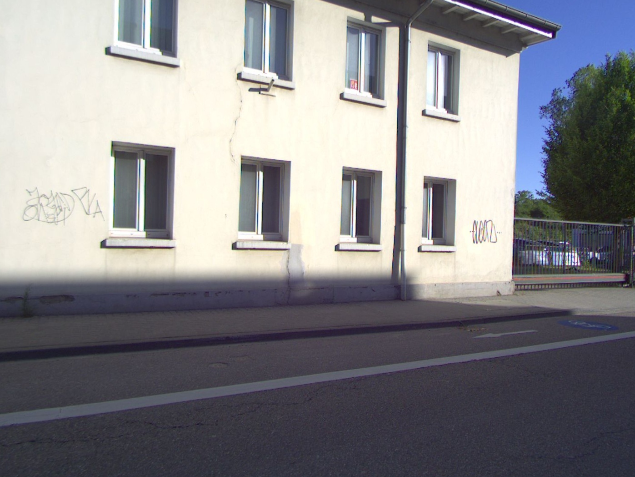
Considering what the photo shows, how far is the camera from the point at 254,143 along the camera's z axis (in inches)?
331

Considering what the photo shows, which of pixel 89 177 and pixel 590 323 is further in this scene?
pixel 590 323

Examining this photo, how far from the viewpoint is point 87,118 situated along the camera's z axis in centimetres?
704

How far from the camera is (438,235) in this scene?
36.6 feet

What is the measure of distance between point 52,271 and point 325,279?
490 cm

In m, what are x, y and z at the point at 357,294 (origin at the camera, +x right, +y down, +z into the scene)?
(0.85, 1.14, 9.56)

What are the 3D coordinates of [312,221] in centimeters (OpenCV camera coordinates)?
(-11, -33, 906)

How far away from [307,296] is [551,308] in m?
5.36

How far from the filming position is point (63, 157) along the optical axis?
6.92m

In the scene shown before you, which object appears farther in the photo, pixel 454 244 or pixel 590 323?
pixel 454 244

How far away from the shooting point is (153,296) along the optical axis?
7.54 m

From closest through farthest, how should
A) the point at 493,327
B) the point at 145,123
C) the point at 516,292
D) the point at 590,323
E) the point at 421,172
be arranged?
the point at 145,123 < the point at 493,327 < the point at 590,323 < the point at 421,172 < the point at 516,292

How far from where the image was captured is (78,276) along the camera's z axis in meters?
7.06

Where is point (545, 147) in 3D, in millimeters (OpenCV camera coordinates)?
(8898, -3426, 17620)

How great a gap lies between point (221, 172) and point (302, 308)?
9.51 feet

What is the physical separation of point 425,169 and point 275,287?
4502 millimetres

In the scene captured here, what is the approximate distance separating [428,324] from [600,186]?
14.1m

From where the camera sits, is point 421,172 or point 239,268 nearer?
point 239,268

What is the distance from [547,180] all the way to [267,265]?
1280 centimetres

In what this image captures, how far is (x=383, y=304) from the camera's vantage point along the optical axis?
9.43 m

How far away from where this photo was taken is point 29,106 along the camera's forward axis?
6.69 metres

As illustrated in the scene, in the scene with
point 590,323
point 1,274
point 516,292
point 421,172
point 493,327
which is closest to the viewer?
point 1,274

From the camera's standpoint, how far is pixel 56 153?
685cm
